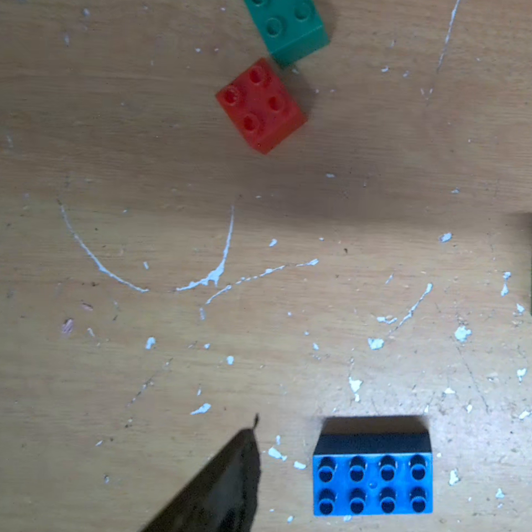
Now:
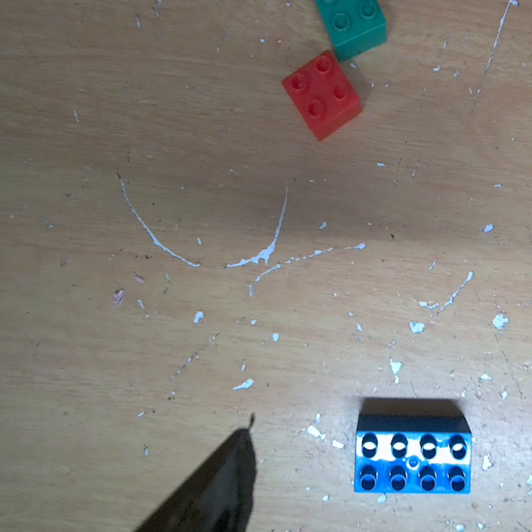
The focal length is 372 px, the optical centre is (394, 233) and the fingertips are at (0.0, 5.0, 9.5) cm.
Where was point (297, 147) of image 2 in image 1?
[241, 162]
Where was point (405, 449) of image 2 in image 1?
[363, 472]
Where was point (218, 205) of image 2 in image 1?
[163, 227]
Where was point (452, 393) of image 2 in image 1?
[414, 409]
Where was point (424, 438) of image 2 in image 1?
[383, 460]
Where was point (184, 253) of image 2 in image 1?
[131, 278]
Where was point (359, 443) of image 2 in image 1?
[316, 467]
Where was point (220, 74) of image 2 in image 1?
[156, 88]
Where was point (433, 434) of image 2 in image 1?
[392, 454]
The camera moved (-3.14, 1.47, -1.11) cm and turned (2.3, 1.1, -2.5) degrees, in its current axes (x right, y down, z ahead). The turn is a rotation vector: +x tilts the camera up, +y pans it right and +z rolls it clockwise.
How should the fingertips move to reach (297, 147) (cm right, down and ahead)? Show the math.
Match in image 1: (241, 162)
Lens distortion: small
Without the rotation = (241, 162) rotated by (-2.3, -1.1, 2.5) degrees = (237, 170)
Parallax in x = 237 - 297 = -60 px
Pixels from centre = 237 - 394 = -157 px
Depth = (focal length · move right - pixels from centre · move ahead) / parallax = (372 · (-3.14) - (-157) · (-1.11)) / (-60) = (-1168.08 - 174.27) / (-60) = -1342.35 / (-60) = 22.4 cm
Right of the camera ≈ -5.9 cm
Down from the camera ≈ -4.8 cm
Offset = (right, down, depth) - fingertips = (-5.9, -4.8, 22.4) - (0.0, 5.0, 9.5) = (-5.9, -9.8, 12.9) cm
Would closing now pinch that exact spot? no
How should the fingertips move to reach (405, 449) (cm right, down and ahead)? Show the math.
Match in image 1: (363, 472)
Lens distortion: small
Without the rotation = (363, 472) rotated by (-2.3, -1.1, 2.5) degrees = (344, 492)
Parallax in x = 344 - 405 = -61 px
Pixels from centre = 344 - 394 = -50 px
Depth = (focal length · move right - pixels from centre · move ahead) / parallax = (372 · (-3.14) - (-50) · (-1.11)) / (-61) = (-1168.08 - 55.5) / (-61) = -1223.58 / (-61) = 20.1 cm
Right of the camera ≈ 0.6 cm
Down from the camera ≈ 10.9 cm
Offset = (right, down, depth) - fingertips = (0.6, 10.9, 20.1) - (0.0, 5.0, 9.5) = (0.6, 5.9, 10.6) cm
Would closing now pinch that exact spot? no
